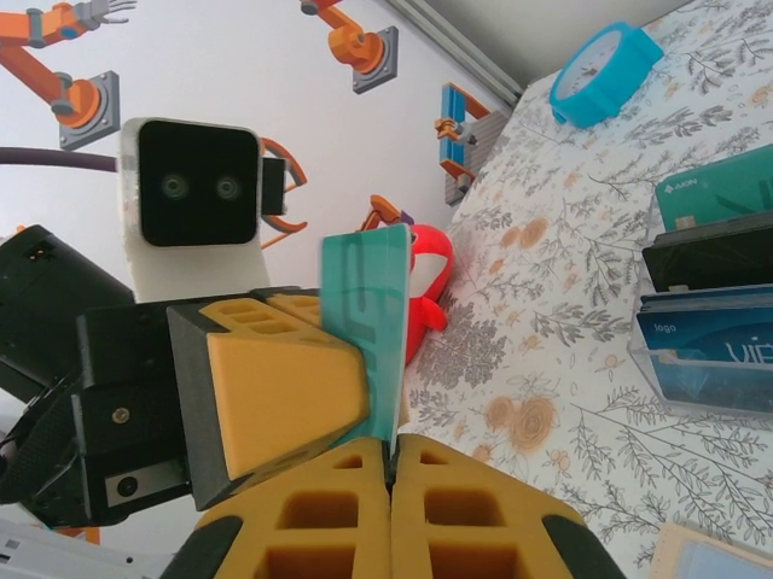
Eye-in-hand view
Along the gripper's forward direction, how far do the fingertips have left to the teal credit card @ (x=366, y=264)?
2.6 cm

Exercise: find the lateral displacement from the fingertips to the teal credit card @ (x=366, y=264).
left 0.5 cm

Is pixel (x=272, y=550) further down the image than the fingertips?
yes

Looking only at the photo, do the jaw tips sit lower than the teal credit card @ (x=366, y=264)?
yes

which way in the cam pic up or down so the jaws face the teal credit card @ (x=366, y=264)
up

